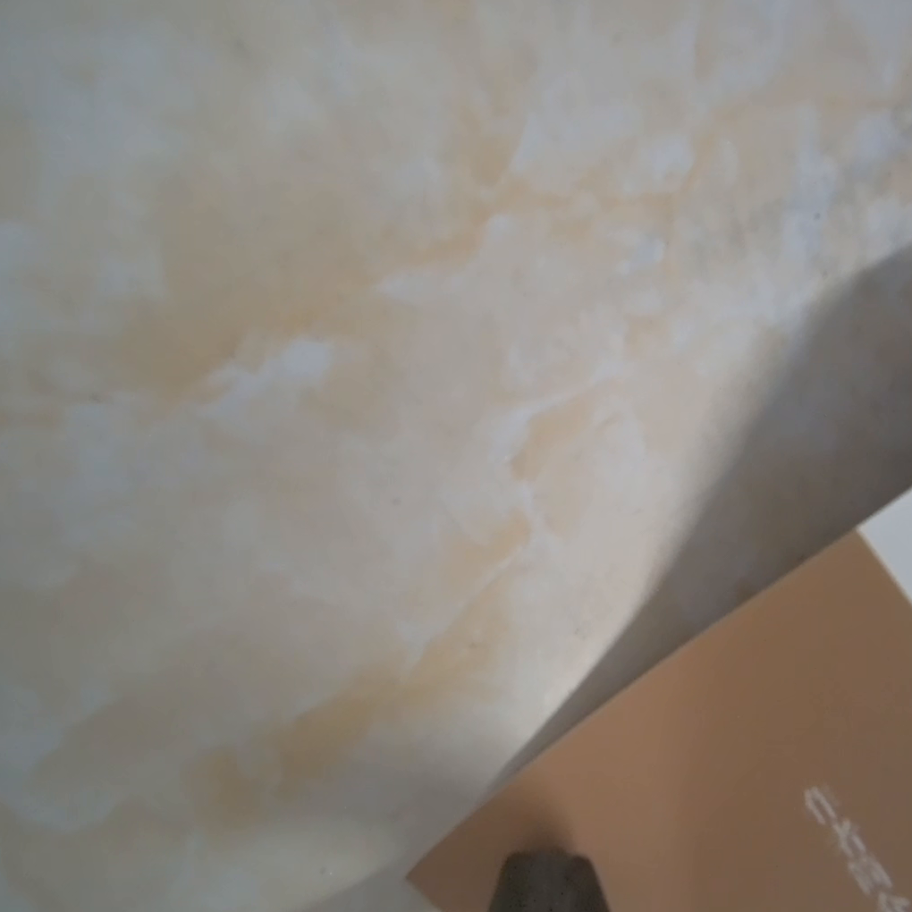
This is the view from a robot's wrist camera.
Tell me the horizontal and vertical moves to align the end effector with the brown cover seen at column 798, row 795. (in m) Right by 0.039 m, up by 0.017 m
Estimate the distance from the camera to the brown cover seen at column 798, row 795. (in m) 0.083 m
